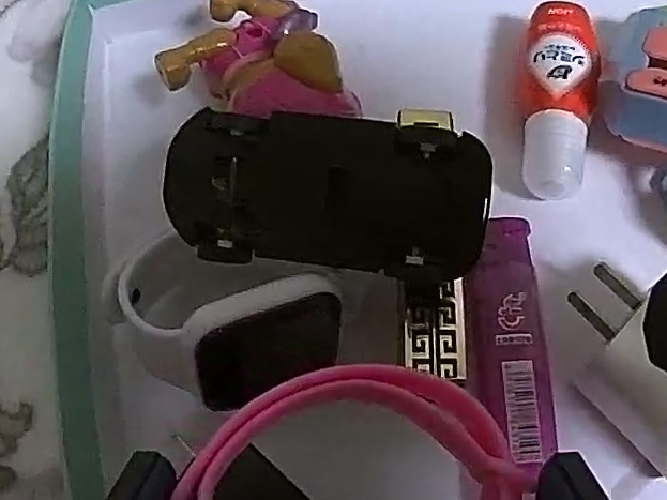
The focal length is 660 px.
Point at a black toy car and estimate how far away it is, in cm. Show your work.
Pixel: (326, 188)
Opposite edges: (164, 169), (487, 217)
Size in the image = √((487 - 164)² + (217 - 169)²) = 327 px
Physical size ≈ 7.6 cm
Depth = focal length · physical size / size in the image = 660 · 7.6 / 327 = 15.3 cm
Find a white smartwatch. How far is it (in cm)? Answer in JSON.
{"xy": [226, 333], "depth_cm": 14.3}
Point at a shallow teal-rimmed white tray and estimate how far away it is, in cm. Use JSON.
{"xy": [76, 244], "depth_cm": 17.1}
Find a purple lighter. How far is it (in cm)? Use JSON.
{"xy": [516, 341], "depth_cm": 16.6}
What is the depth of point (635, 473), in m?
0.164
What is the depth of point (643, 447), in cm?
15.7
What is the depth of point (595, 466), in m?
0.165
